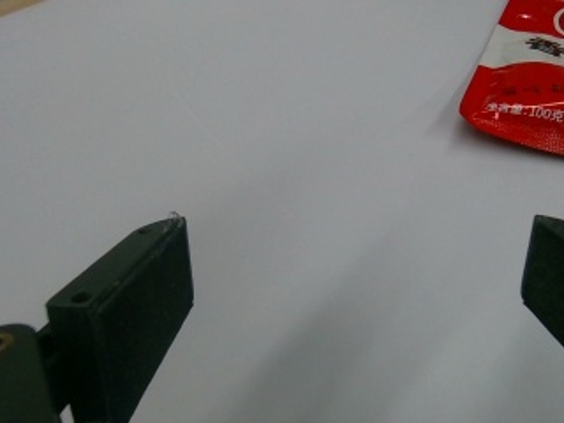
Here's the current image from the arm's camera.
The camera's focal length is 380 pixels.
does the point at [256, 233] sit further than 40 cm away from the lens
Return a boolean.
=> false
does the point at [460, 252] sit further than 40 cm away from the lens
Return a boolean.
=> false
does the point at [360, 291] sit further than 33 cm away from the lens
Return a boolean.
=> false
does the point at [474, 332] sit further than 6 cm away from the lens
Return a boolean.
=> true
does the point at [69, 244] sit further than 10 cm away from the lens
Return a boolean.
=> true
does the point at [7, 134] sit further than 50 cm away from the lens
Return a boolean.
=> false
